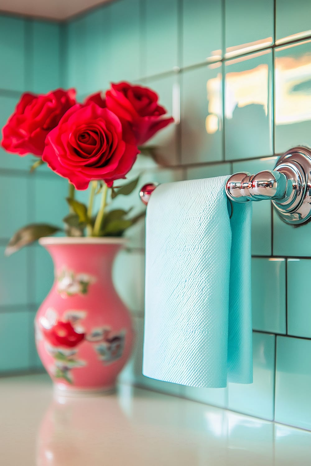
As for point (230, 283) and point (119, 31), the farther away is point (119, 31).
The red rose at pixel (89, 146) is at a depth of 1.01 m.
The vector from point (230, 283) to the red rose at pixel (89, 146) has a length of 0.23 m.
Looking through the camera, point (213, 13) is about 1.07 m away.
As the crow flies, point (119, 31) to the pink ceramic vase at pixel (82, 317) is 0.42 m.
